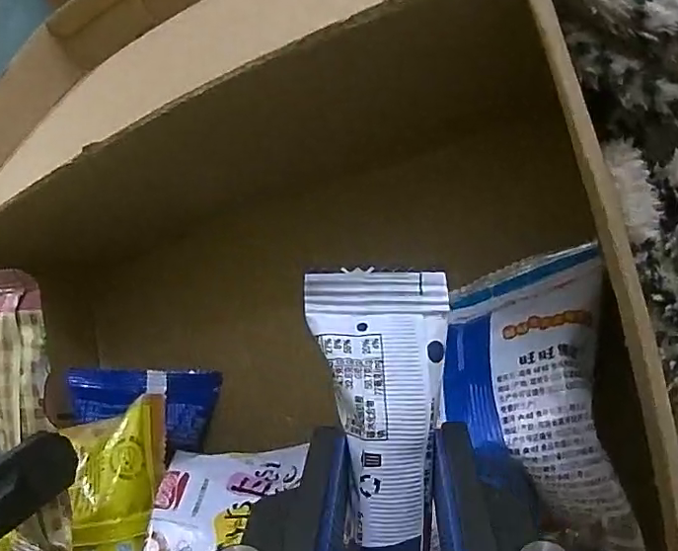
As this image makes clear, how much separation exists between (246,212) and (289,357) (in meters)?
0.073

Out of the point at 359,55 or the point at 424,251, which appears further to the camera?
the point at 424,251

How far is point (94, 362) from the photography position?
1.070 ft

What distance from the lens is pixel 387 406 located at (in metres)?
0.116

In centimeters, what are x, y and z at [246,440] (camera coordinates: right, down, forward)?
(-4.4, 7.6, 27.5)

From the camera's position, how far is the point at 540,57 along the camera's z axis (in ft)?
0.613

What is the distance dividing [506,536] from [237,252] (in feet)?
0.762

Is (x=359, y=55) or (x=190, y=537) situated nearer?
(x=359, y=55)

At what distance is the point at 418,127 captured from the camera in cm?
23.3

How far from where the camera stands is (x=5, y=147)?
0.307m

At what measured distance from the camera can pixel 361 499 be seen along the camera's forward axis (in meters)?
0.111

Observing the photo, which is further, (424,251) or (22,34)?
(22,34)

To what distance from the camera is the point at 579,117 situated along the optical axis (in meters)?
0.132

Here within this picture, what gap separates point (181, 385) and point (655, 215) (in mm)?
218

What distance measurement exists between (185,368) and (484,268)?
158 millimetres

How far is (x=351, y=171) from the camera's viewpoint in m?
0.266

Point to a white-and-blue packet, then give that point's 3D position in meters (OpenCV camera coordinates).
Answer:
[387, 471], at (0.009, 0.037, 0.112)

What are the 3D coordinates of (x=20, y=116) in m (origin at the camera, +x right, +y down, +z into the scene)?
(-0.193, -0.095, 0.322)
